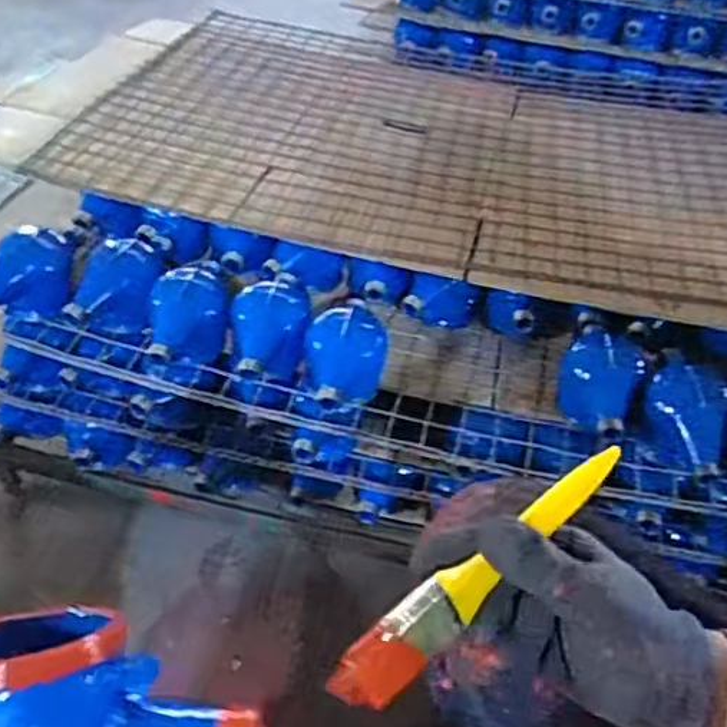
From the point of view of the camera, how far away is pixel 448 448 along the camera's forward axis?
2.825 ft

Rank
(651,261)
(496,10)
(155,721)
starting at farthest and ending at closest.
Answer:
(496,10), (651,261), (155,721)

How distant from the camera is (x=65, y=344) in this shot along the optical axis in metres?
0.91

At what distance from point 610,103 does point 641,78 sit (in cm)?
10.1

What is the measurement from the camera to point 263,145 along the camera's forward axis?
107.9 centimetres

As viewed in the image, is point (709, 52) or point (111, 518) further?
point (709, 52)

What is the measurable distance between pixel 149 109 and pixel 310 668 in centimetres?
75.5

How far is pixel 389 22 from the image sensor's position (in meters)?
1.58

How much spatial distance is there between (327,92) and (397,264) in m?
0.47

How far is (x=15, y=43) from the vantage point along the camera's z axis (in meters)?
2.14

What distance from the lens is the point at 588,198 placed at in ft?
3.55

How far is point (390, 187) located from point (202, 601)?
573 millimetres

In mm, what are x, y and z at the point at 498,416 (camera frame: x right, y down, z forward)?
(147, 58, 895)

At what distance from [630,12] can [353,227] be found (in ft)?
2.78

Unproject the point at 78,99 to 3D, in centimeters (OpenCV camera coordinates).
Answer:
(-37.8, -34.9, 106.7)

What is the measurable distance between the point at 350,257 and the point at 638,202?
0.41 meters

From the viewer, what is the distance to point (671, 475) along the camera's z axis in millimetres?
828

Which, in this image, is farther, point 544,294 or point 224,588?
point 224,588

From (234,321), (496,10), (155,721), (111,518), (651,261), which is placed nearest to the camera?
(155,721)

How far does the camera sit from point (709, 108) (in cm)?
129.6

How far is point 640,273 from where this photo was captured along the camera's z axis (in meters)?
0.94

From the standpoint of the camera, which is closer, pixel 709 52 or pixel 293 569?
pixel 293 569

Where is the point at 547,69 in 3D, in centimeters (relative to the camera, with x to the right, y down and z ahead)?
(32.7, -52.4, 145.9)
